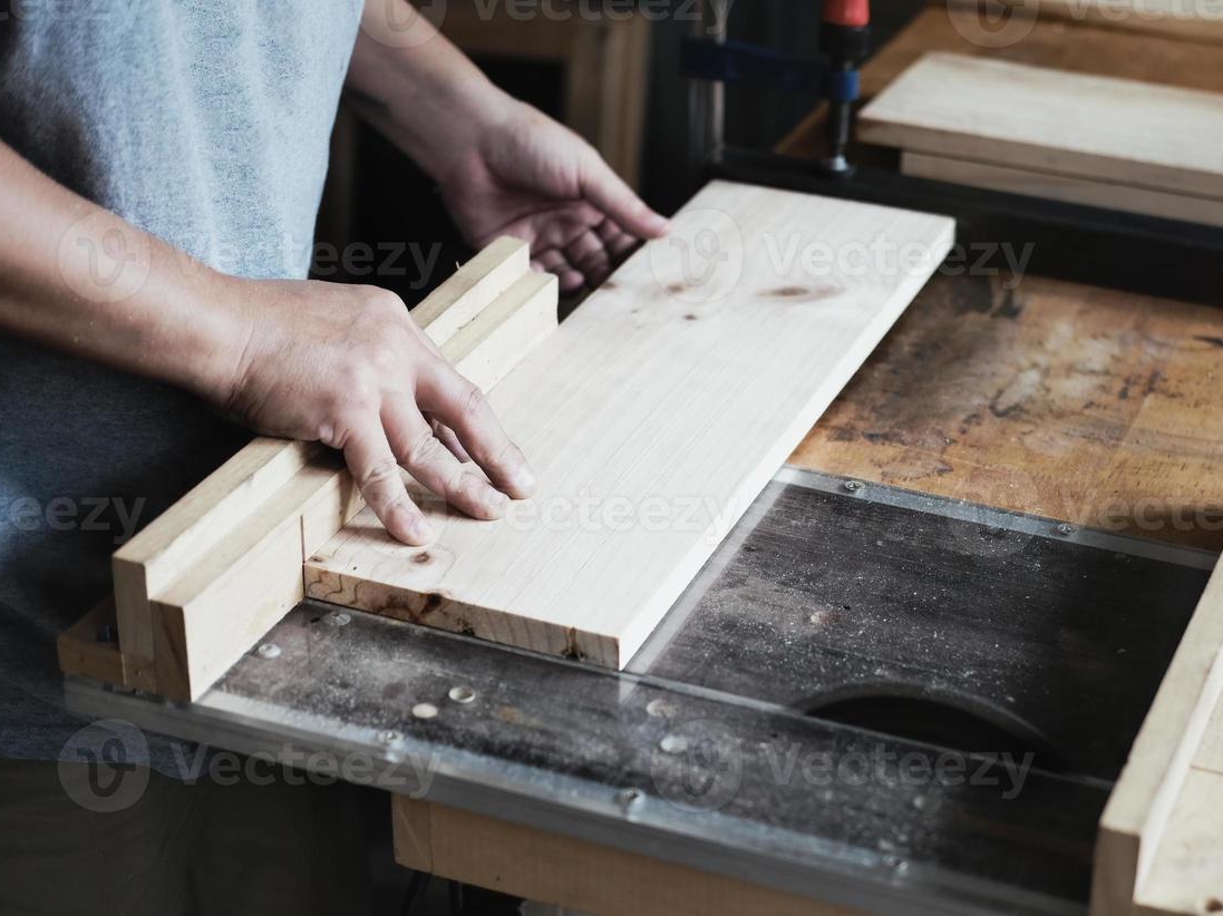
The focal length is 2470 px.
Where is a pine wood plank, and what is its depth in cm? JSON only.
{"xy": [656, 419], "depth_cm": 129.9}
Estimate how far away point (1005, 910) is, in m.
1.027
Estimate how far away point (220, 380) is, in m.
1.165
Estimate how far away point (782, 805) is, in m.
1.071
